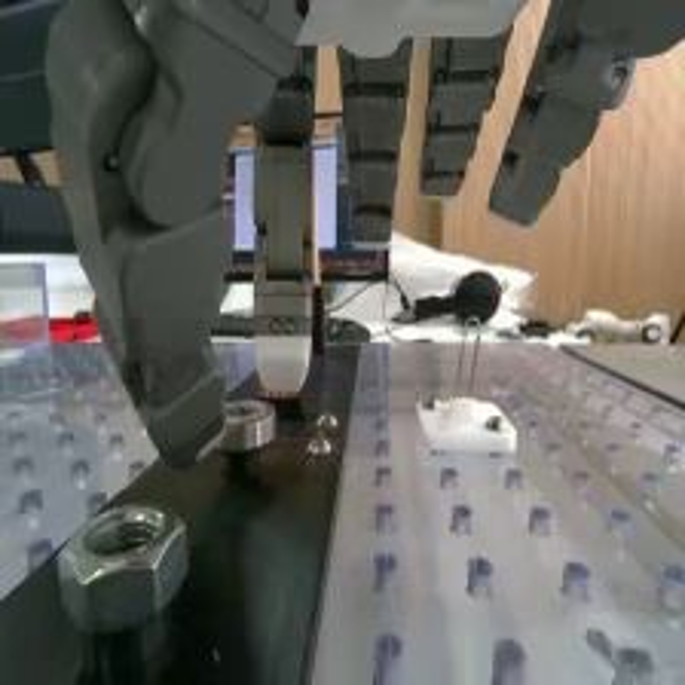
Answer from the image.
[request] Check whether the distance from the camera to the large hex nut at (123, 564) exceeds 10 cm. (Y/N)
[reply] N
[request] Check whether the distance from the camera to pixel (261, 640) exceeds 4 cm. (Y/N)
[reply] Y
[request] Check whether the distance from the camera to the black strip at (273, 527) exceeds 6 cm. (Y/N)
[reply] Y
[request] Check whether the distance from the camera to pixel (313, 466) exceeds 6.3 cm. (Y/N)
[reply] Y
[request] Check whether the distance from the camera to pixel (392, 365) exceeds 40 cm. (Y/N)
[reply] N
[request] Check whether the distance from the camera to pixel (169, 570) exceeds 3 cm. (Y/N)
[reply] Y
